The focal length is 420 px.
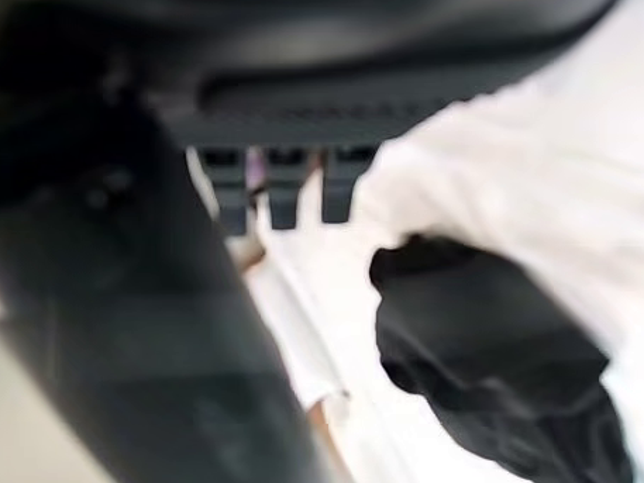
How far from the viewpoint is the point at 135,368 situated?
0.198ft

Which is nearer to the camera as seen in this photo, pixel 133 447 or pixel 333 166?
pixel 133 447

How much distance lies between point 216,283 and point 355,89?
0.120 feet

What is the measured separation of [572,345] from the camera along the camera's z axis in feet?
1.043

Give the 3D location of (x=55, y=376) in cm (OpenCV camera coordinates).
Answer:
(-3.8, 1.9, 5.8)

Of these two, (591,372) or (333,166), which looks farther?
(591,372)

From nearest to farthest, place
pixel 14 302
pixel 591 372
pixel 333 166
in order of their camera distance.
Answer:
pixel 14 302
pixel 333 166
pixel 591 372

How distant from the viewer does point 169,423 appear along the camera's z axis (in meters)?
0.064

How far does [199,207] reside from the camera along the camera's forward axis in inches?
2.56

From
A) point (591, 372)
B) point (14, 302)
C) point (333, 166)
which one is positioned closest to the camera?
point (14, 302)

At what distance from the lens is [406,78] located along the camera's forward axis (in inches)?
2.51

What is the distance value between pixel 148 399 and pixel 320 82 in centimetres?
5.3

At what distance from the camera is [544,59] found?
69 millimetres

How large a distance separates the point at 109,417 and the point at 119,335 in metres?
0.014

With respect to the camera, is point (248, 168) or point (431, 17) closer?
point (431, 17)

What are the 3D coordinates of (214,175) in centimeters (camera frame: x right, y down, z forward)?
(-3.5, -2.2, 13.5)

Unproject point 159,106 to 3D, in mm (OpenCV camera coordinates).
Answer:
(-24, -20, 60)

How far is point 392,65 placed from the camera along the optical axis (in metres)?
0.061

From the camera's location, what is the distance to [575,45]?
2.81 inches

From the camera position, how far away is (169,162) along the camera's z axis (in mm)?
59

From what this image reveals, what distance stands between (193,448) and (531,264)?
322 mm

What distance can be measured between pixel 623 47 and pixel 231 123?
0.238 meters

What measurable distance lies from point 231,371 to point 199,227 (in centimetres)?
2.4
